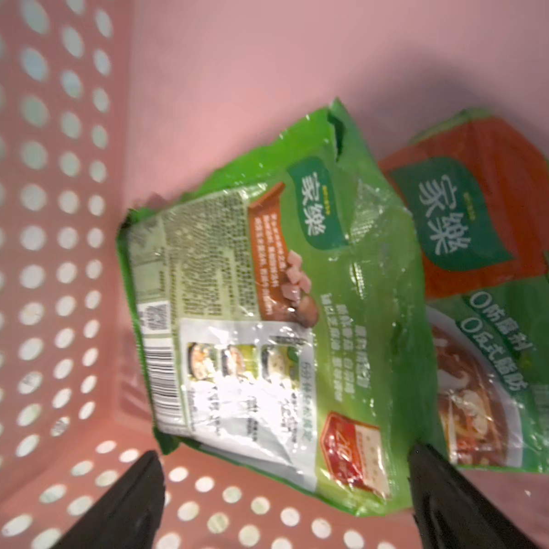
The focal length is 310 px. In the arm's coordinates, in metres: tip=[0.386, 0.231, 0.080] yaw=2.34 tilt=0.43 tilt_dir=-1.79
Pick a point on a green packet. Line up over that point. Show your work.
Green packet: pixel (273, 279)
Where the gripper would land: (293, 420)
Error right in the picture ≈ -0.008 m
Error up in the picture ≈ 0.049 m
Picture right, in the arm's axes = (cos(yaw), sin(yaw)) = (cos(2.34), sin(2.34)) = (-0.696, 0.718)
Picture up, in the arm's axes = (-sin(yaw), cos(yaw)) = (-0.718, -0.696)
Move = error right · picture right + error up · picture up = -0.008 · (-0.696, 0.718) + 0.049 · (-0.718, -0.696) = (-0.030, -0.040) m
Target = tip + move = (0.386, 0.231) + (-0.030, -0.040) = (0.356, 0.191) m
Length of the move = √((-0.030)² + (-0.040)²) = 0.050 m
Already lined up (within 0.02 m)? 0.050 ≥ 0.02, so no
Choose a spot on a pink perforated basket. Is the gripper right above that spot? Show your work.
Pink perforated basket: pixel (81, 105)
Where the gripper would land: (293, 420)
Error right in the picture ≈ -0.094 m
Error up in the picture ≈ 0.116 m
Picture right, in the arm's axes = (cos(yaw), sin(yaw)) = (cos(2.34), sin(2.34)) = (-0.696, 0.718)
Picture up, in the arm's axes = (-sin(yaw), cos(yaw)) = (-0.718, -0.696)
Move = error right · picture right + error up · picture up = -0.094 · (-0.696, 0.718) + 0.116 · (-0.718, -0.696) = (-0.018, -0.148) m
Target = tip + move = (0.386, 0.231) + (-0.018, -0.148) = (0.368, 0.083) m
Length of the move = √((-0.018)² + (-0.148)²) = 0.149 m
Lined up (within 0.02 m)? 0.149 ≥ 0.02, so no
